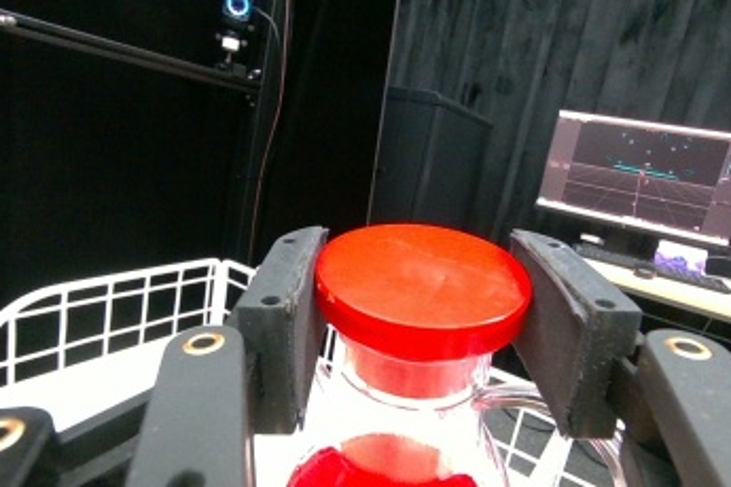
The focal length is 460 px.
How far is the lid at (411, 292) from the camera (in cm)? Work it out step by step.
True size ≈ 3.9 cm
Opposite edges: (316, 292), (530, 292)
Apparent size = 530 - 316 = 214 px
Depth = focal length * true size / apparent size = 460 * 3.9 / 214 = 8.4 cm
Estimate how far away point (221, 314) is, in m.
0.354
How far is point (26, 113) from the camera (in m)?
0.986
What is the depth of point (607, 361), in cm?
7.4
